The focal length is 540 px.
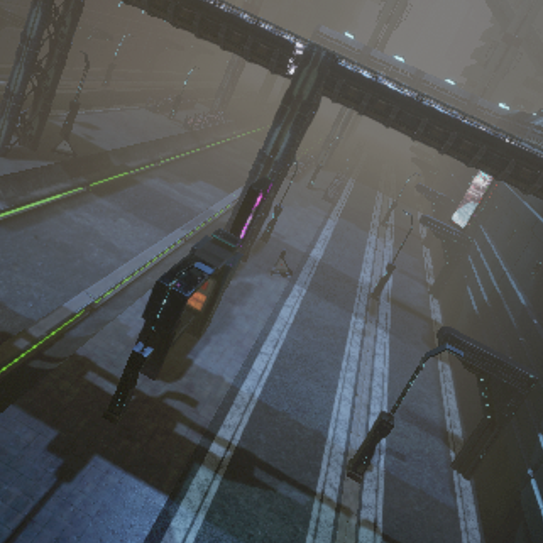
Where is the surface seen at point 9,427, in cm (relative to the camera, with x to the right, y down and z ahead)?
(-693, 397, 1508)

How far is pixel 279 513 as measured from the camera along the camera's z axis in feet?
54.8

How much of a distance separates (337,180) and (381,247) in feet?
42.1

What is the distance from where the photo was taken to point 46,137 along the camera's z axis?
1311 inches

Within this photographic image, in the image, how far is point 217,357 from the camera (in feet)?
70.9

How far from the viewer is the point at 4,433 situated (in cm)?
1484

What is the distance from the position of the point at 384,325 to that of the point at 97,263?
15.7m

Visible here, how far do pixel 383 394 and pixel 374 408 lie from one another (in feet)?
4.42

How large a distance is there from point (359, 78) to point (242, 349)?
12396 mm

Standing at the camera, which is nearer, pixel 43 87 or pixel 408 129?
pixel 408 129

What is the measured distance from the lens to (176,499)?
15.5 meters

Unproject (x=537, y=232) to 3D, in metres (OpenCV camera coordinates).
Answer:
(12.76, -2.01, 26.06)

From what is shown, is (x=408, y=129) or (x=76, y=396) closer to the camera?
(x=76, y=396)

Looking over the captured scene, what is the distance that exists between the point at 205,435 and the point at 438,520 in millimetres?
8313

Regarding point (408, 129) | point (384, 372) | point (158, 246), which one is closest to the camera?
point (408, 129)

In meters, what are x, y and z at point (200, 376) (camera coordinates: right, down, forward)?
(-2.56, 3.60, 20.24)

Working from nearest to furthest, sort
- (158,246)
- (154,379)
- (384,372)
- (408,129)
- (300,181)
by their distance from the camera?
(154,379) → (408,129) → (384,372) → (158,246) → (300,181)

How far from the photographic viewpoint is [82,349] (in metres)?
18.7

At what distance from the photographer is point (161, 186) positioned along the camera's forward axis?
37553 mm

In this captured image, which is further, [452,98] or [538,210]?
[452,98]

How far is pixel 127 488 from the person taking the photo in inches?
597

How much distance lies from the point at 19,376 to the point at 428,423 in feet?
53.3

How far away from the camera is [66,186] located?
2946 centimetres
